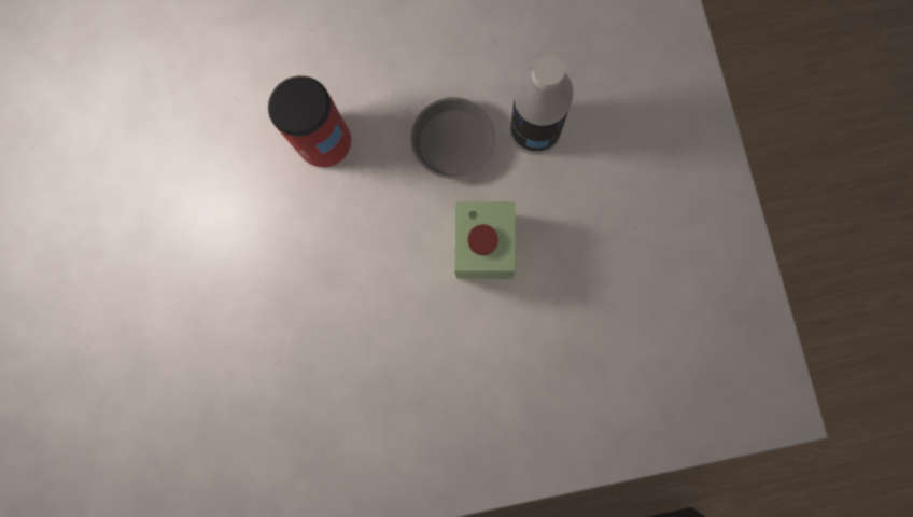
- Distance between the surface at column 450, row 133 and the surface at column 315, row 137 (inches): 6.8
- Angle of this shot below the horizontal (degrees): 81
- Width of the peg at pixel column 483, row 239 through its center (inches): 1.3
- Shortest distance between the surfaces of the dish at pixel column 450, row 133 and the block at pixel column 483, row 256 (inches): 1.5
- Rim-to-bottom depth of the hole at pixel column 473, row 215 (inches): 0.2
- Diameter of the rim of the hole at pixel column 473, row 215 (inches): 0.4
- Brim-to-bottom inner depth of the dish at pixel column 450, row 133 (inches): 0.6
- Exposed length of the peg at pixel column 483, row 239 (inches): 0.3
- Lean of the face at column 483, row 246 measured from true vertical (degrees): 90
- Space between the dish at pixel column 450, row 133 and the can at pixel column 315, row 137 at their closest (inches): 2.9
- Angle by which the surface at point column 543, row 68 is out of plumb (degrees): 90
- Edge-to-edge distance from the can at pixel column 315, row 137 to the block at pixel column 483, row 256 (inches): 5.9
